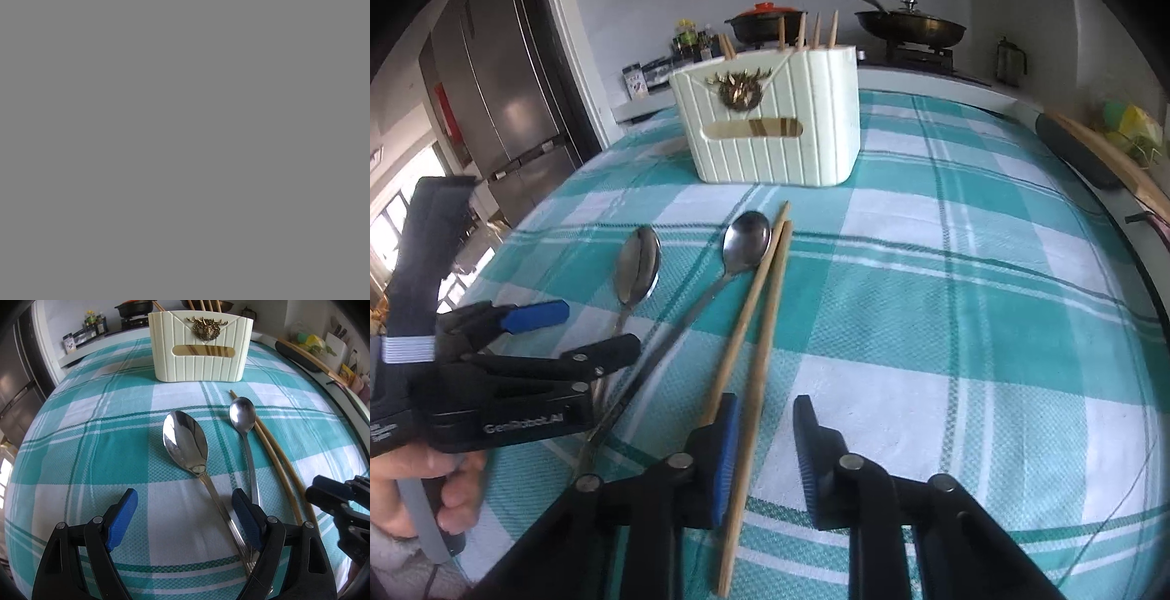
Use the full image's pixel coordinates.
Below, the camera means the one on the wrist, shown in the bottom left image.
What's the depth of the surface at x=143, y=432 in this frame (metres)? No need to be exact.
It's 0.16 m away.
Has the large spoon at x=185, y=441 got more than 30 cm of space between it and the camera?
no
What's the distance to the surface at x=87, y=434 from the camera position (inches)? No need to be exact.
Roughly 6 in.
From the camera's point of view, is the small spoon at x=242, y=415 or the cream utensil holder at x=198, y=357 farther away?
Looks like the cream utensil holder.
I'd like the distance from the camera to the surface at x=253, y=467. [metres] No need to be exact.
Around 0.13 m.
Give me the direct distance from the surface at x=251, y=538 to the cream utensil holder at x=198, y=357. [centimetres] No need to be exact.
23 cm or so.
